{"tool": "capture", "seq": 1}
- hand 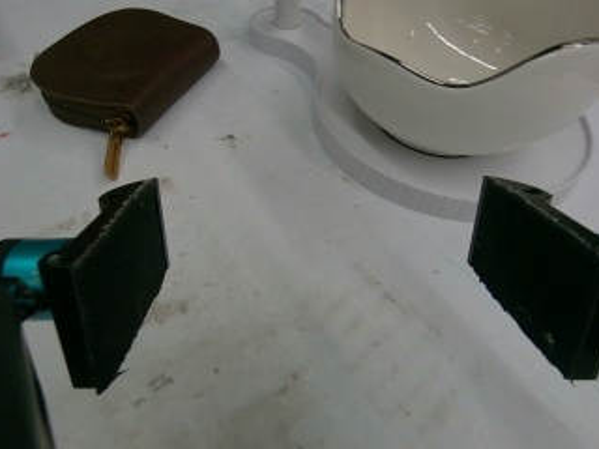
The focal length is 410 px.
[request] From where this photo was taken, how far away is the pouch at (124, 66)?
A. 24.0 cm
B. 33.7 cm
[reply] A
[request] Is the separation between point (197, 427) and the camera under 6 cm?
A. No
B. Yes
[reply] A
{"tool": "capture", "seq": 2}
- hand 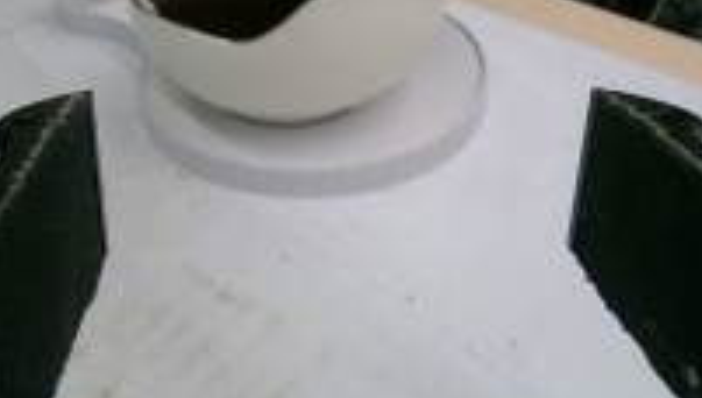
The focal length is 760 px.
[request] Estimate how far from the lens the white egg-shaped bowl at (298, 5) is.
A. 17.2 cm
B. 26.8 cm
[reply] B
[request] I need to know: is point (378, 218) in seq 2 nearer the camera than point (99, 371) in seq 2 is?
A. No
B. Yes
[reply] A
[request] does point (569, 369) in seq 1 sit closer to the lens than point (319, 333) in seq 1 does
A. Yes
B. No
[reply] A
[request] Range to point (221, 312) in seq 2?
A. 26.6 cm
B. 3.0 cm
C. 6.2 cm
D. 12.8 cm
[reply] A
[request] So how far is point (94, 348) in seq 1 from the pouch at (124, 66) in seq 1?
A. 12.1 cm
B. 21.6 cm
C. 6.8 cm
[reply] B
